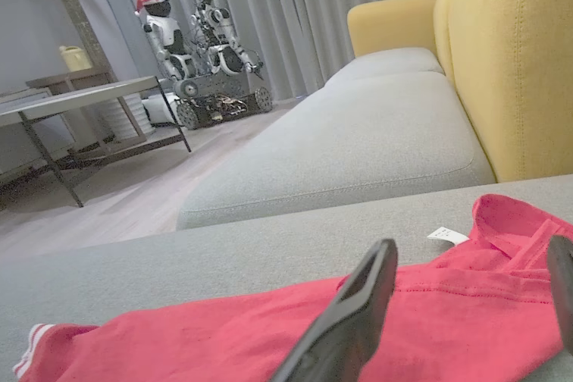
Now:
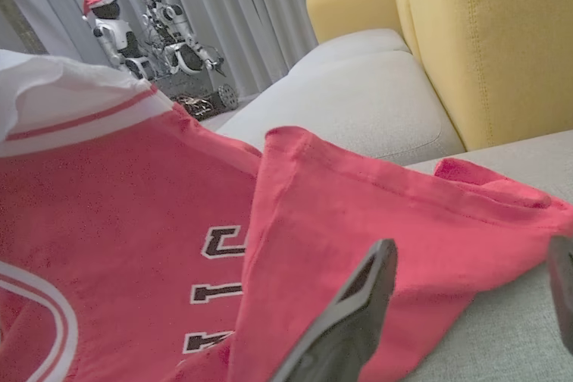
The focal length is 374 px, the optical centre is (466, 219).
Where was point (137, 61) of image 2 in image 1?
[181, 57]
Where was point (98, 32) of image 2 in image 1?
[148, 27]
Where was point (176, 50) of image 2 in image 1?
[220, 51]
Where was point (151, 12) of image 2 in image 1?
[199, 13]
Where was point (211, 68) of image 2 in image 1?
[250, 71]
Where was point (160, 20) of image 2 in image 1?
[207, 22]
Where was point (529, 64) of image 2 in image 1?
[567, 103]
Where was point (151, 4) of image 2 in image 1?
[200, 6]
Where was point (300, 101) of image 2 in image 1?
[335, 115]
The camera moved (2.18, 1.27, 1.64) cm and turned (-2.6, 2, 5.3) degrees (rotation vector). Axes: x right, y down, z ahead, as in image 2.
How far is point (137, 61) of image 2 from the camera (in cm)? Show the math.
In image 1: (181, 57)
Lens distortion: too large to triangulate
Estimated depth ≈ 283.4 cm
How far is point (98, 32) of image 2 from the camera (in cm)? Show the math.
In image 1: (148, 27)
Lens distortion: too large to triangulate
Estimated depth ≈ 264.7 cm
